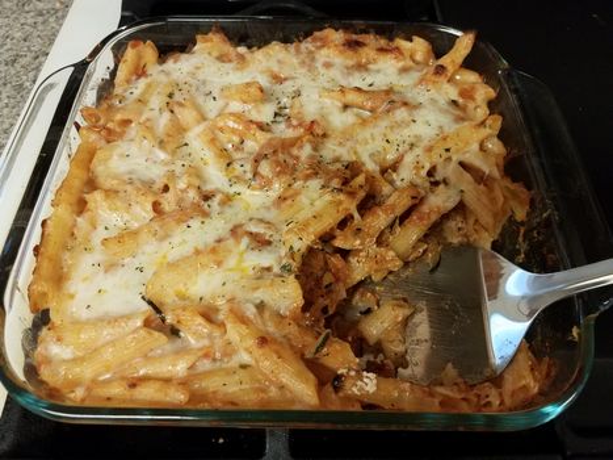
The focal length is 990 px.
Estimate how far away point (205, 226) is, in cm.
40.7
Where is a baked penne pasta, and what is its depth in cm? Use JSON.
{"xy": [269, 226], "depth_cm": 40.7}
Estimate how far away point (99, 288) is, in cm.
39.5
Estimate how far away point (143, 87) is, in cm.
46.3
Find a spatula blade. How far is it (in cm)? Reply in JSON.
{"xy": [444, 317], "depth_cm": 42.3}
